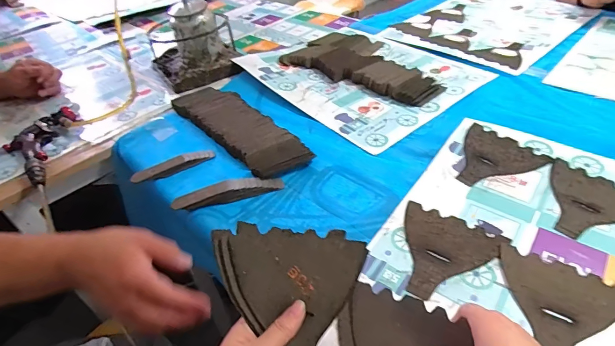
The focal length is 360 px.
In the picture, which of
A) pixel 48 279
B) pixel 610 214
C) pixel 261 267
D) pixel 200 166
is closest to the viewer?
pixel 261 267

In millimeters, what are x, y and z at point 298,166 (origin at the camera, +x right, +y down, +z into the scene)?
(-15, -11, 591)

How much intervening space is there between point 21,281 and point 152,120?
15.92 inches

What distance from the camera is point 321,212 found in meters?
0.518

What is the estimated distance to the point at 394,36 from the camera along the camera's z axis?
0.952 metres

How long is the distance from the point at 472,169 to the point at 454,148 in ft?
0.163

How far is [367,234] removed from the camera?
472 mm

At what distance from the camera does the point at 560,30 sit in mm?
895

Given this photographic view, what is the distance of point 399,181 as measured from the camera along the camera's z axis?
1.805ft

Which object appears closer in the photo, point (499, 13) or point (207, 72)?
point (207, 72)

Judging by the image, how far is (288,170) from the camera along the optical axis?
0.583 metres

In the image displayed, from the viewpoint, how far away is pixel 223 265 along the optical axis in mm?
315

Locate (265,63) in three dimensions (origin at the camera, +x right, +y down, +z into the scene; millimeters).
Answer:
(-98, -256, 848)

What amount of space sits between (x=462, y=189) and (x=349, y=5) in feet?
6.238

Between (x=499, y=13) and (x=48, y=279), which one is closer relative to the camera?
(x=48, y=279)

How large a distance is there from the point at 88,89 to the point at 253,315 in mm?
846

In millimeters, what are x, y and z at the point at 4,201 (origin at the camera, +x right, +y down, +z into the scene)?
(-491, 46, 589)

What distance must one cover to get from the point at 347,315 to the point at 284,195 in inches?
8.62

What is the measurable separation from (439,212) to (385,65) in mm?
426

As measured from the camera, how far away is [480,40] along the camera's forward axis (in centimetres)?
89.2

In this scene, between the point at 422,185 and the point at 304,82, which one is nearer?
the point at 422,185

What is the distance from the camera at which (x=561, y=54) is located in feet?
2.605

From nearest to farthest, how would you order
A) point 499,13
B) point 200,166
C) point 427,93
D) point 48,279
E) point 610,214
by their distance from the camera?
point 48,279, point 610,214, point 200,166, point 427,93, point 499,13
